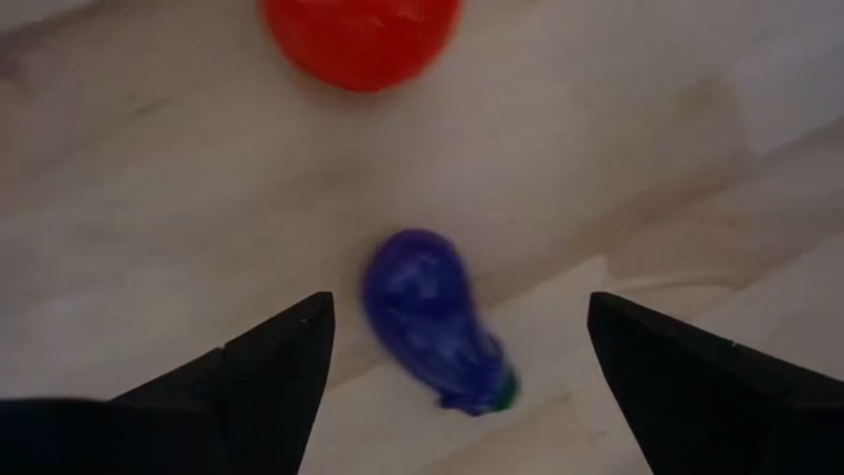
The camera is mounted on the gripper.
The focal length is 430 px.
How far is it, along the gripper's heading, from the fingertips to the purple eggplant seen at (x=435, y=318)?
15 millimetres.

